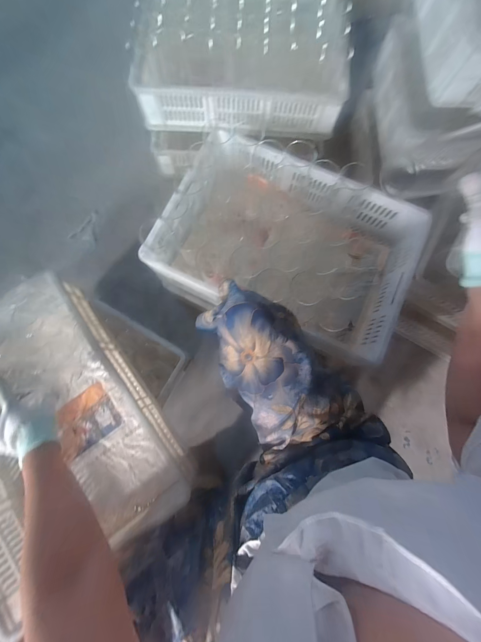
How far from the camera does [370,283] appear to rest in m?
0.66

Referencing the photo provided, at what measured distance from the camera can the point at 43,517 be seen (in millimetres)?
310

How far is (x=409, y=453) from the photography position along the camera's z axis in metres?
0.78

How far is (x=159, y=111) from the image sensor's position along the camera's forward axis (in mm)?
734

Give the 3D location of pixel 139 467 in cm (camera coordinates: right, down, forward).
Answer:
(-24.1, 35.2, 59.3)

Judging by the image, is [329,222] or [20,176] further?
[20,176]

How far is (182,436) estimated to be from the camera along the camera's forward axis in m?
0.77

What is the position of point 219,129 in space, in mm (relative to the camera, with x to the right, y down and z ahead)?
(-53, -494, 641)

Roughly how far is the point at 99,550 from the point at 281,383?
0.32m

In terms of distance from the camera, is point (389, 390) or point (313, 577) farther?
point (389, 390)

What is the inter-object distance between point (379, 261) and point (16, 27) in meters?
2.09

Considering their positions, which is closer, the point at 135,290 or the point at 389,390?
the point at 389,390

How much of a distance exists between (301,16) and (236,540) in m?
1.20

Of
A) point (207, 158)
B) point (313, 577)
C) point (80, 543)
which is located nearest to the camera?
point (313, 577)

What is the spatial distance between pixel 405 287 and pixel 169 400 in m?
0.72

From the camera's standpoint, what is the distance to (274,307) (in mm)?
431

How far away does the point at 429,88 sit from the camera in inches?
23.04

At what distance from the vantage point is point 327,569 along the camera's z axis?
7.73 inches

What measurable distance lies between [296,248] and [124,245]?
638 millimetres

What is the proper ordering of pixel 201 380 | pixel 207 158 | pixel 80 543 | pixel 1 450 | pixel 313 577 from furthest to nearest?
pixel 201 380 → pixel 207 158 → pixel 1 450 → pixel 80 543 → pixel 313 577

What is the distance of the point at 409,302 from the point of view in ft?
2.26

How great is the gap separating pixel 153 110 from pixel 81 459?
38.50 inches

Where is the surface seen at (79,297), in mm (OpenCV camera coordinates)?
(-408, -60, 628)
